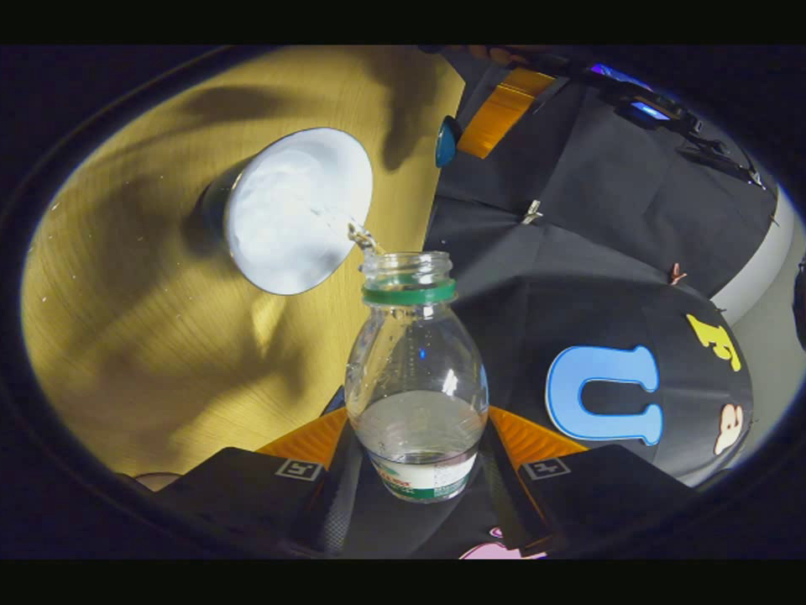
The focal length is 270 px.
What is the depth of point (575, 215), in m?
0.535
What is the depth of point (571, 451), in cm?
7.7
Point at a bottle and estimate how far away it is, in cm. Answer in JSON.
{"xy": [416, 389], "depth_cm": 8.8}
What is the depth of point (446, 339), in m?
0.091
